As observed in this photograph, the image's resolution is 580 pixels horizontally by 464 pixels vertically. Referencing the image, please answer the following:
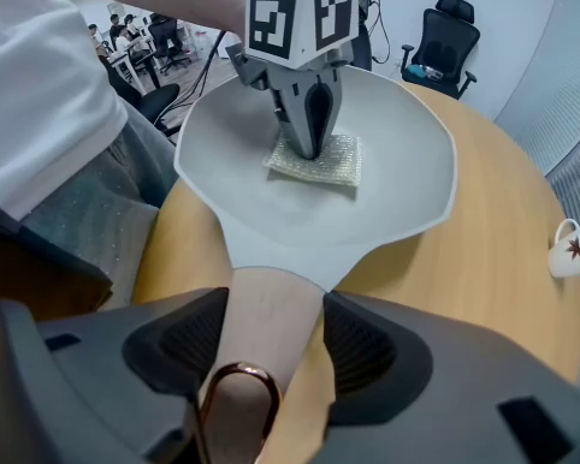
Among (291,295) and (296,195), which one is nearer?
(291,295)

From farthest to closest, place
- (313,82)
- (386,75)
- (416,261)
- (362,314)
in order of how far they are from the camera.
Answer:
(386,75) > (416,261) > (313,82) > (362,314)

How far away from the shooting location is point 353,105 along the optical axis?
249 mm

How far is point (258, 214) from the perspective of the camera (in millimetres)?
202

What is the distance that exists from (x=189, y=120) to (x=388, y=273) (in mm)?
293

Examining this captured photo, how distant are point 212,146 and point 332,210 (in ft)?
0.56

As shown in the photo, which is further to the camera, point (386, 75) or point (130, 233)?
point (386, 75)

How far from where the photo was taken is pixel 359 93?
234mm

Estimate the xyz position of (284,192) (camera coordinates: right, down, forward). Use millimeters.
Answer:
(-7, -49, 222)

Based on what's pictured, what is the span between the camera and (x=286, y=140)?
0.22m

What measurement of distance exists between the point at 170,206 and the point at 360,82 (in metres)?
0.36

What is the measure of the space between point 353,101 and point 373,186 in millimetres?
158

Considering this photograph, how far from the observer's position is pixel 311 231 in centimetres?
20.5

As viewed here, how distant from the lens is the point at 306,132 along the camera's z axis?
0.18 metres

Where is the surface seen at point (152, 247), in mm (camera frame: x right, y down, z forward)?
(-190, 27, 214)

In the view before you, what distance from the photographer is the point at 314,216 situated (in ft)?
0.70

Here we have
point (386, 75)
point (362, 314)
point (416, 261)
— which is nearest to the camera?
point (362, 314)

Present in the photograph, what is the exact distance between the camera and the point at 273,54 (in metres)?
0.09

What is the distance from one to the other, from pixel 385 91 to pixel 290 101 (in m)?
0.19

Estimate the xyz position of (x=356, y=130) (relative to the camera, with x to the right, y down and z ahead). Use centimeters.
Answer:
(11.2, -16.2, 25.6)

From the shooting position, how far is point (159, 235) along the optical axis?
0.22 meters

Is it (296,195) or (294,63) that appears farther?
(296,195)

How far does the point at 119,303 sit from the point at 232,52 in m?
0.35
